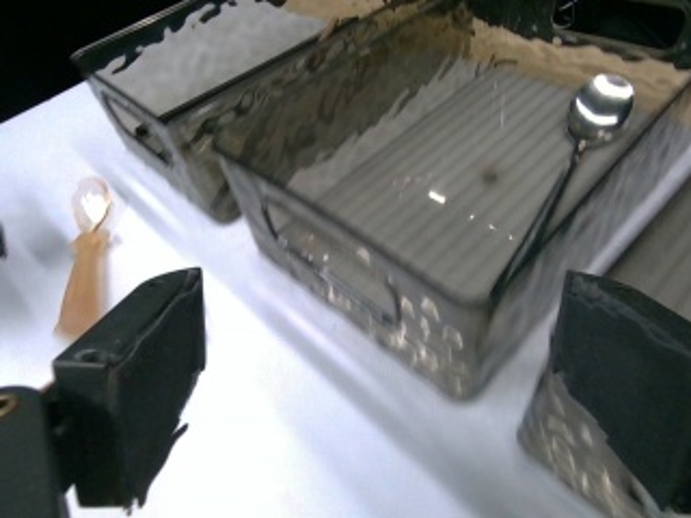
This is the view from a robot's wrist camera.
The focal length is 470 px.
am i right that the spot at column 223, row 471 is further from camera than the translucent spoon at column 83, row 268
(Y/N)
N.

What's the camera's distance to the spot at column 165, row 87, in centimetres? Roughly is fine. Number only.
38

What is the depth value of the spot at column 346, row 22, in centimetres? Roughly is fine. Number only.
46

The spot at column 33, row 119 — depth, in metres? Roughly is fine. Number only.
0.44

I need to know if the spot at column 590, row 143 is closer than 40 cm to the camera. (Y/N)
Y.

